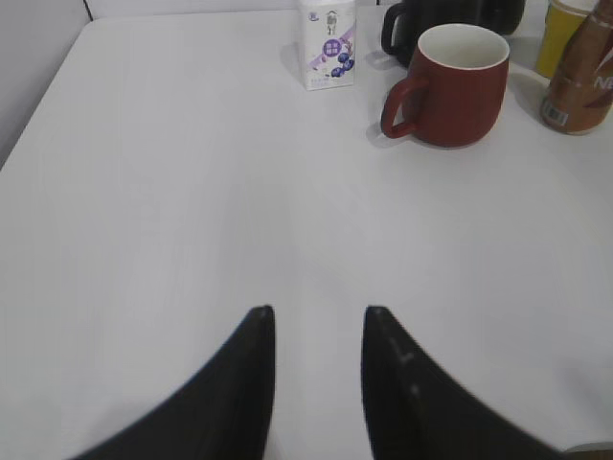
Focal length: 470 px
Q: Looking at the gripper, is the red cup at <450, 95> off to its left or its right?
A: right
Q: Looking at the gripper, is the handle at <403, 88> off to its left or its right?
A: right
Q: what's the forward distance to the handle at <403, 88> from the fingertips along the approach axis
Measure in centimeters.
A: 31.9 cm
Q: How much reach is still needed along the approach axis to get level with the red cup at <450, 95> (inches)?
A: 12.3 in
